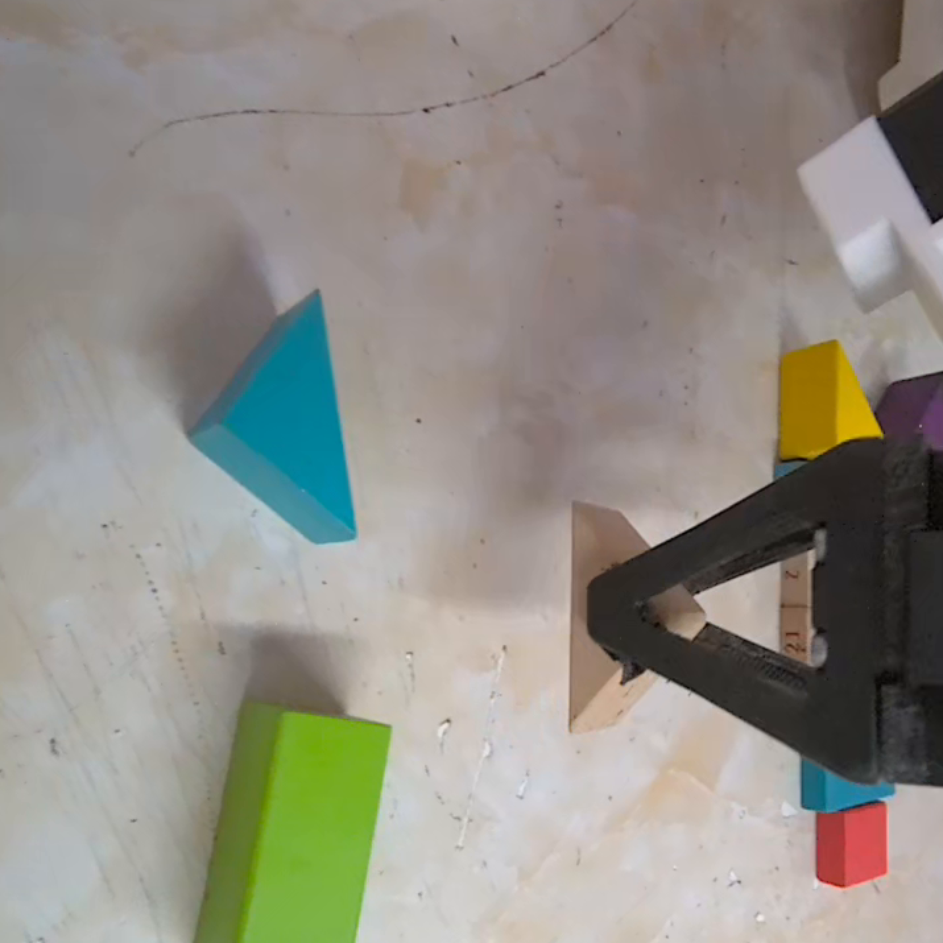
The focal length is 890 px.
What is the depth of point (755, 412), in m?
0.35
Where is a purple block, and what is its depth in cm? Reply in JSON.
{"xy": [908, 396], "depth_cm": 40.3}
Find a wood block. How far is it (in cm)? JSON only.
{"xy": [274, 934], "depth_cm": 20.3}
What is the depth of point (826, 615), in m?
0.18
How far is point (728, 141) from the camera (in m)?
0.35
